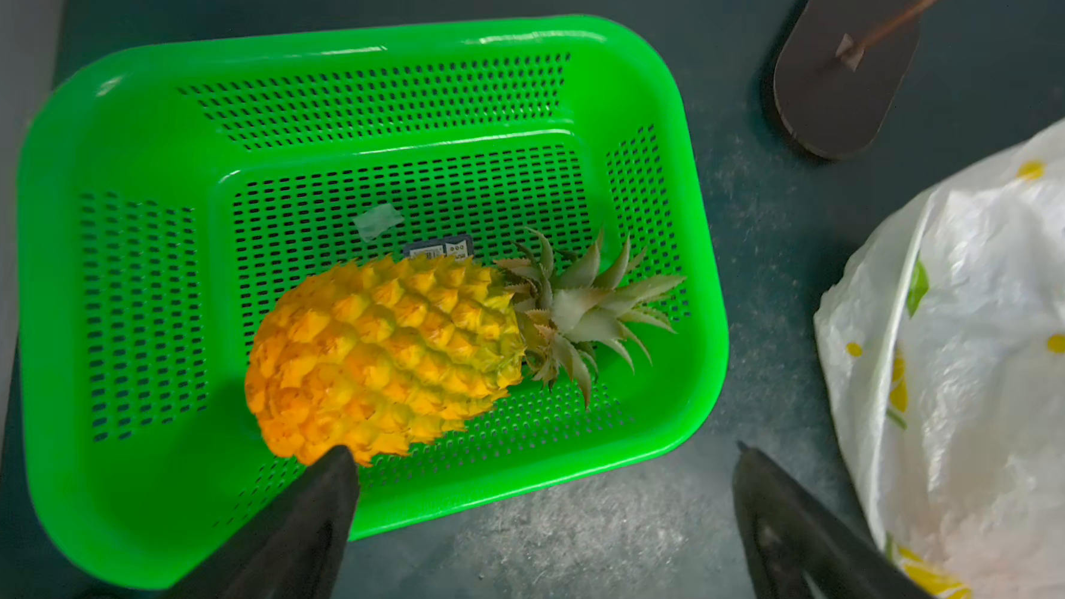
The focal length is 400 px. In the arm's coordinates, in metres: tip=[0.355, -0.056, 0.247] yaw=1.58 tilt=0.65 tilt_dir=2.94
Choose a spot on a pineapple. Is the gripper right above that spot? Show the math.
Pineapple: at (392, 348)
Where the gripper would land: (505, 378)
Offset right in the image ≈ -0.060 m
Offset up in the image ≈ 0.019 m
Image right, in the arm's axes = (cos(yaw), sin(yaw)) = (cos(1.58), sin(1.58)) = (-0.009, 1.000)
Image up, in the arm's axes = (-sin(yaw), cos(yaw)) = (-1.000, -0.009)
Move = offset right * image right + offset up * image up = -0.060 * (-0.009, 1.000) + 0.019 * (-1.000, -0.009) = (-0.018, -0.060) m
New position = tip + move = (0.355, -0.056) + (-0.018, -0.060) = (0.337, -0.116) m
Distance to move = sqrt((-0.018)^2 + (-0.060)^2) = 0.063 m
Lined up (within 0.02 m)? 0.063 >= 0.02, so no
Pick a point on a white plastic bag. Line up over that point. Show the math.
White plastic bag: at (970, 318)
Where the gripper would land: (505, 378)
Offset right in the image ≈ 0.312 m
Offset up in the image ≈ 0.030 m
Image right, in the arm's axes = (cos(yaw), sin(yaw)) = (cos(1.58), sin(1.58)) = (-0.009, 1.000)
Image up, in the arm's axes = (-sin(yaw), cos(yaw)) = (-1.000, -0.009)
Move = offset right * image right + offset up * image up = 0.312 * (-0.009, 1.000) + 0.030 * (-1.000, -0.009) = (-0.033, 0.312) m
New position = tip + move = (0.355, -0.056) + (-0.033, 0.312) = (0.322, 0.256) m
Distance to move = sqrt((-0.033)^2 + 0.312^2) = 0.314 m
Lined up already (within 0.02 m)? 0.314 >= 0.02, so no
